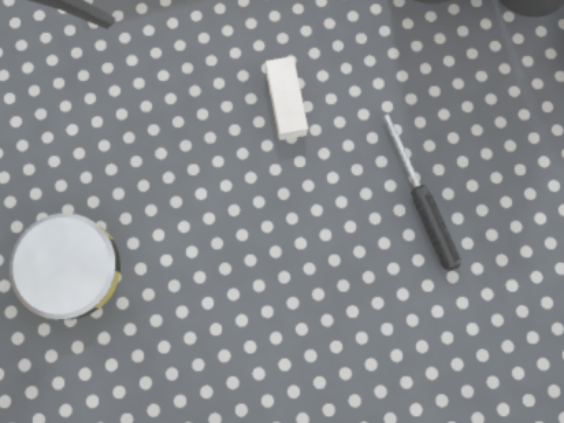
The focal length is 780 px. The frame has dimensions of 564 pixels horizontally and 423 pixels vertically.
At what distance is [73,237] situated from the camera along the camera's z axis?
63.3 cm

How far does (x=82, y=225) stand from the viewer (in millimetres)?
635

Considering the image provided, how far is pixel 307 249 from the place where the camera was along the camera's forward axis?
67.3cm

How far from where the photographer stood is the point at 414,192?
26.34 inches

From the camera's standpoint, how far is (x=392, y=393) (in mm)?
658

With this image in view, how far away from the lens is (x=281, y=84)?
668mm

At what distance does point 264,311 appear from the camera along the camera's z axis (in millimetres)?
664
